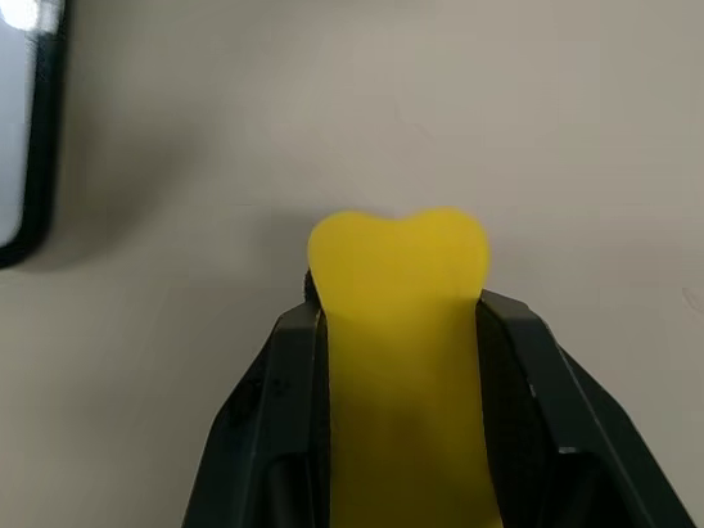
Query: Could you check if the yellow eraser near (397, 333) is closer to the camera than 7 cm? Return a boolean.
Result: False
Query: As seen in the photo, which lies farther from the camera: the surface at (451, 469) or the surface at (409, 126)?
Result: The surface at (409, 126)
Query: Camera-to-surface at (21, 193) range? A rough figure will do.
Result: Roughly 10 cm
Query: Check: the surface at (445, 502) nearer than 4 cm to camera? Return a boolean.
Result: False
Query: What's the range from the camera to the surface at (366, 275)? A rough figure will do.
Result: Roughly 9 cm
